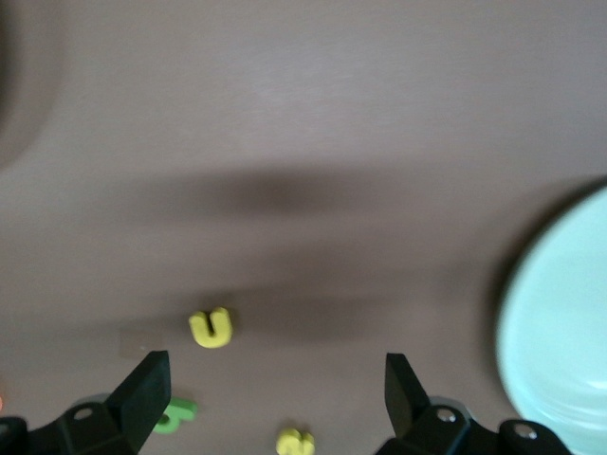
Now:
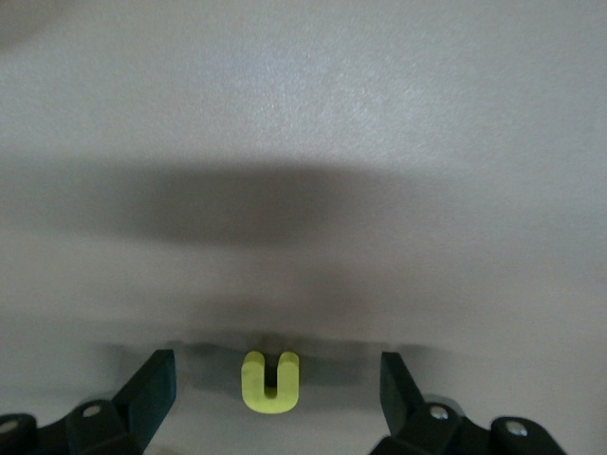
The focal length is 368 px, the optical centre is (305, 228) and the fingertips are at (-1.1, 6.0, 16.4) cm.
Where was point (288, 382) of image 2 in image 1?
[221, 325]
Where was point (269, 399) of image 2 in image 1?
[212, 338]
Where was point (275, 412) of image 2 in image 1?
[218, 346]
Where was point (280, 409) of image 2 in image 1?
[221, 344]
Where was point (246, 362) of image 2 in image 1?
[192, 318]
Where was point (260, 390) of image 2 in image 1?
[204, 333]
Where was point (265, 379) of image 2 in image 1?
[207, 326]
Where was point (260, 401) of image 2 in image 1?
[206, 340]
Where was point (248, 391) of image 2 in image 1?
[198, 334]
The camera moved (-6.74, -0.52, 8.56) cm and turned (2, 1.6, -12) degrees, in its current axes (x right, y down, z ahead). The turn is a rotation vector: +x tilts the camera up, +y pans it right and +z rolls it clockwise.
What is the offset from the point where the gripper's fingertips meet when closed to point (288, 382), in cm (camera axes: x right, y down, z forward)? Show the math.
In image 1: (221, 325)
Lens distortion: small
Without the rotation = (221, 325) rotated by (-2, -1.6, 12) degrees = (189, 318)
Disparity in x = 189 - 288 = -99 px
Pixels from centre = 189 - 305 = -116 px
Depth = (focal length × move right - pixels from centre × move ahead) / disparity = (368 × (-6.74) - (-116) × 8.56) / (-99) = (-2480.32 - (-992.96)) / (-99) = -1487.36 / (-99) = 15.0 cm
Right of the camera = (x - centre x) × depth / focal length = (288 - 305) × 15.0 / 368 = -0.7 cm
Down from the camera = (y - centre y) × depth / focal length = (382 - 228) × 15.0 / 368 = 6.3 cm
Offset = (right, down, depth) - fingertips = (-0.7, 6.3, 15.0) - (-1.1, 6.0, 16.4) = (0.4, 0.3, -1.4) cm
Between the fingers? yes
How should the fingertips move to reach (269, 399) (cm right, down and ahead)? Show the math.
In image 1: (212, 338)
Lens distortion: small
Without the rotation = (212, 338) rotated by (-2, -1.6, 12) degrees = (177, 330)
Disparity in x = 177 - 269 = -92 px
Pixels from centre = 177 - 305 = -128 px
Depth = (focal length × move right - pixels from centre × move ahead) / disparity = (368 × (-6.74) - (-128) × 8.56) / (-92) = (-2480.32 - (-1095.68)) / (-92) = -1384.64 / (-92) = 15.1 cm
Right of the camera = (x - centre x) × depth / focal length = (269 - 305) × 15.1 / 368 = -1.5 cm
Down from the camera = (y - centre y) × depth / focal length = (399 - 228) × 15.1 / 368 = 7.0 cm
Offset = (right, down, depth) - fingertips = (-1.5, 7.0, 15.1) - (-1.1, 6.0, 16.4) = (-0.4, 1.0, -1.3) cm
Between the fingers? yes
